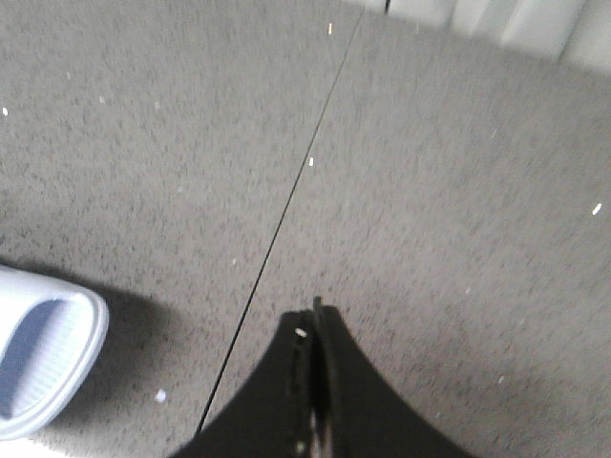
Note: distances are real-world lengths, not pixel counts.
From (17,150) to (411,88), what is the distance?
388 millimetres

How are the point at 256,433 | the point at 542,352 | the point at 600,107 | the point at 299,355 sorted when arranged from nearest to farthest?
the point at 256,433, the point at 299,355, the point at 542,352, the point at 600,107

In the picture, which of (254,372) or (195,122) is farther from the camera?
(195,122)

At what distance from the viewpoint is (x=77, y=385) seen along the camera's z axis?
0.276 metres

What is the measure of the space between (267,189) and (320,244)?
0.237 feet

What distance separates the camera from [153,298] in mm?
386

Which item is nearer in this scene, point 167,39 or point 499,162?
point 499,162

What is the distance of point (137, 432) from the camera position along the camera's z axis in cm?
34.4

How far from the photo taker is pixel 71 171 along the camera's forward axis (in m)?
0.433

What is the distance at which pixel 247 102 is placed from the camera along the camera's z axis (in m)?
0.474

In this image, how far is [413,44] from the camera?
514 millimetres

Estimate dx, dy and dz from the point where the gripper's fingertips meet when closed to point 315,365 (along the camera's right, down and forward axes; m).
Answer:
(0.000, -0.002, -0.020)

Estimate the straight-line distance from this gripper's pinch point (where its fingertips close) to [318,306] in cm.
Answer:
25.0

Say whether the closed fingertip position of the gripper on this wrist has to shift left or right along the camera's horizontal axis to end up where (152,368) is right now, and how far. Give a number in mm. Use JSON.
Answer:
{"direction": "left", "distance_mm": 118}

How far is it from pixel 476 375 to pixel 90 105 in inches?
16.81

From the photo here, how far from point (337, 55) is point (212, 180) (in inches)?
7.75

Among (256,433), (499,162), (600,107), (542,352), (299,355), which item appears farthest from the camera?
(600,107)

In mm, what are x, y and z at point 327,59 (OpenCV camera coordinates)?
(27, -168, 501)

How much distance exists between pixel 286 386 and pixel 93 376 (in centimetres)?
33.3

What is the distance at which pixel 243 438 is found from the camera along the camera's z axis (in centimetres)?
6.5

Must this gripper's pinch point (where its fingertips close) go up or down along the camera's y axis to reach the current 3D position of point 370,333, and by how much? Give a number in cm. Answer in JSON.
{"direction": "down", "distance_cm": 6.2}

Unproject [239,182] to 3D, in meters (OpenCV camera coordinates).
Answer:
(-0.059, -0.033, 0.435)

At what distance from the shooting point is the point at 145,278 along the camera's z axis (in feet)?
1.290

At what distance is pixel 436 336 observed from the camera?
0.383 meters

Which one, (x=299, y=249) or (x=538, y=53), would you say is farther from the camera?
(x=538, y=53)

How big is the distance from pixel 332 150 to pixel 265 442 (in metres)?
0.404

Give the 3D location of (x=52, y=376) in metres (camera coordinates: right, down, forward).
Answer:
(-0.147, 0.093, 0.279)
